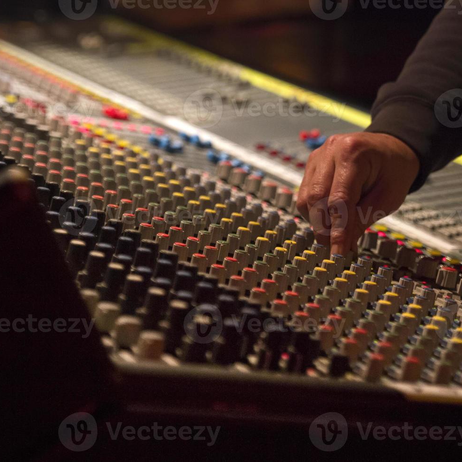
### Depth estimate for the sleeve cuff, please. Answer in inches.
43.2 in

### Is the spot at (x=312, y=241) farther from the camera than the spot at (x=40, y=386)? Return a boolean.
true

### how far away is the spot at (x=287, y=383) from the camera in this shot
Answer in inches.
31.0 in

